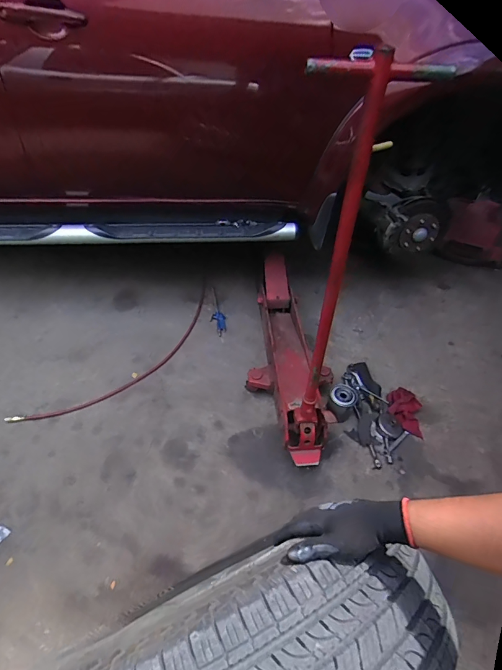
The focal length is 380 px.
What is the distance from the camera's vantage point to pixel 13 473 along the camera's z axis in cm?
128.1

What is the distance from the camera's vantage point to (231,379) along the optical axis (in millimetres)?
1585

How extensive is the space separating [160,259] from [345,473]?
3.890 ft

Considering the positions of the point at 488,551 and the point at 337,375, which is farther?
the point at 337,375

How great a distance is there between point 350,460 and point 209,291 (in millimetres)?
1014

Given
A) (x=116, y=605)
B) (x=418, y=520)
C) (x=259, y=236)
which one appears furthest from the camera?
(x=259, y=236)

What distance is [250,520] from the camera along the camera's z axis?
1.190 meters

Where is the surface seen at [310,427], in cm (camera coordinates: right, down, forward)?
(19.3, 29.9, 124.1)

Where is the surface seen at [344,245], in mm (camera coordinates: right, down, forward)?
(232, -222, 944)

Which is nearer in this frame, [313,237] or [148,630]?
[148,630]

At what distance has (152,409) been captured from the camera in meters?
1.459

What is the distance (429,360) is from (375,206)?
0.730 metres

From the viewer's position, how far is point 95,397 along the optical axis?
4.987ft

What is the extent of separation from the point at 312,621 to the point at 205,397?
1104mm

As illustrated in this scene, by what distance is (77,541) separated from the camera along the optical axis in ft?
3.803

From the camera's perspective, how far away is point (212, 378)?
1.585 meters

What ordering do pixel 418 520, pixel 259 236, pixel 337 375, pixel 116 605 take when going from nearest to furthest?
pixel 418 520 → pixel 116 605 → pixel 259 236 → pixel 337 375

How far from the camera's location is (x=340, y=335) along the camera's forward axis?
1.727m

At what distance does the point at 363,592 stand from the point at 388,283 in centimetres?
161.6

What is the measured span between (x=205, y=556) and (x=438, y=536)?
0.857m

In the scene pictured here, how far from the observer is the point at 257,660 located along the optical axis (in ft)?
1.349

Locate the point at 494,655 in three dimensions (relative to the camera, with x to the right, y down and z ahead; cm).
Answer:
(61.7, 81.2, 96.7)

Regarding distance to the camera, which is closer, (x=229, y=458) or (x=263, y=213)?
(x=229, y=458)
